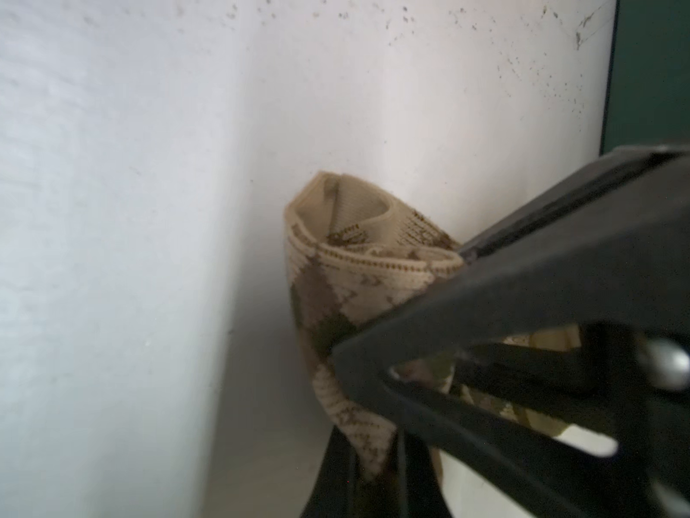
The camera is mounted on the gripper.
Q: Camera-wise, point [394, 410] or point [656, 94], which is closer?
A: point [394, 410]
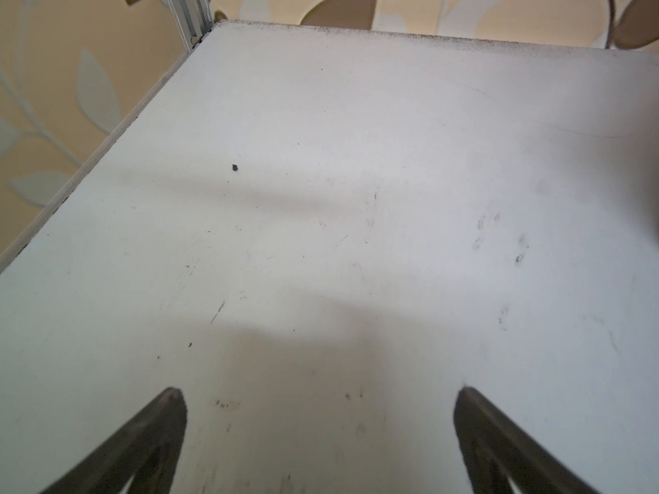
Q: Camera-wise, point [10, 267] or point [413, 449], which is closer?
A: point [413, 449]
